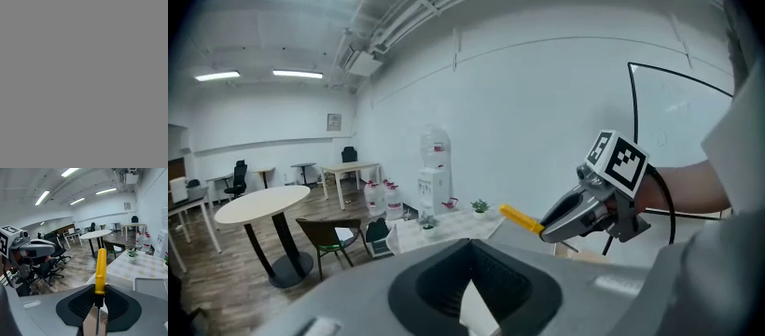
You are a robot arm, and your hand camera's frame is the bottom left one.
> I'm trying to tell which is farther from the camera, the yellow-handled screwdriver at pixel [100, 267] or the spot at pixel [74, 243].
spot at pixel [74, 243]
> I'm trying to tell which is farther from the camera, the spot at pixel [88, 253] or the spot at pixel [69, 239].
spot at pixel [69, 239]
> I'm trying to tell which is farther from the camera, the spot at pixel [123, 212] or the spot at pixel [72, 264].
spot at pixel [123, 212]
